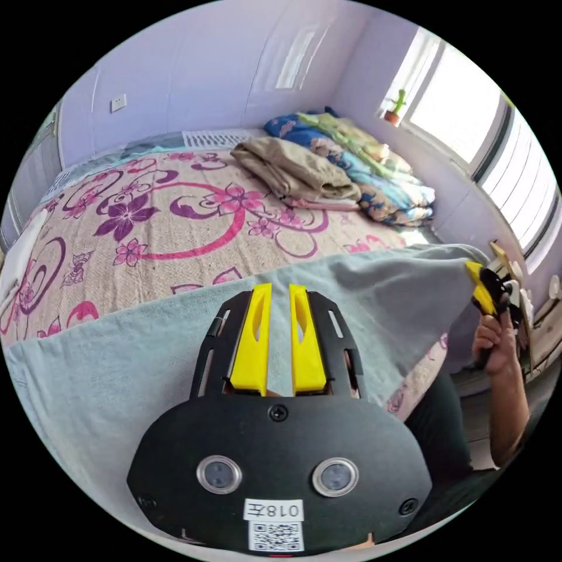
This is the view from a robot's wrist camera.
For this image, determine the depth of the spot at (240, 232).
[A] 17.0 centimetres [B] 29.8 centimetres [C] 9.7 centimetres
B
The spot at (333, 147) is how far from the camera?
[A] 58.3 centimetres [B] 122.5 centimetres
A
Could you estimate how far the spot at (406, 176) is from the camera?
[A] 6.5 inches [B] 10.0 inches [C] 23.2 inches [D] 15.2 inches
C
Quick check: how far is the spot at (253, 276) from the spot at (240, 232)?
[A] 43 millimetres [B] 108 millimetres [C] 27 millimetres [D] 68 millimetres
B
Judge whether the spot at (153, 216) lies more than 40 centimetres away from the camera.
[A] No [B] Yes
A
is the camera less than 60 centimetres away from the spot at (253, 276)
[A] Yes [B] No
A
